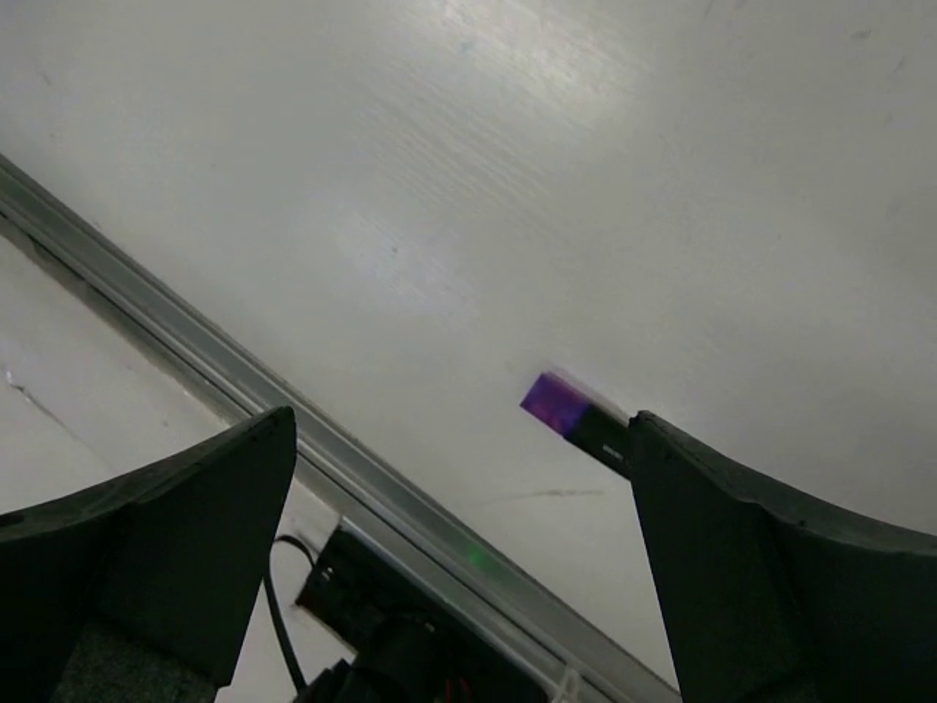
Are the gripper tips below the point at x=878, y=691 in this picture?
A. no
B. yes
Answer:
A. no
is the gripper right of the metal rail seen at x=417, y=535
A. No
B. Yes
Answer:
B. Yes
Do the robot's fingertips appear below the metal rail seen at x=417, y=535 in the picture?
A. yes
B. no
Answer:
B. no
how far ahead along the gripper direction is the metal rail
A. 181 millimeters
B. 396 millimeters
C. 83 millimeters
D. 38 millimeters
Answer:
C. 83 millimeters
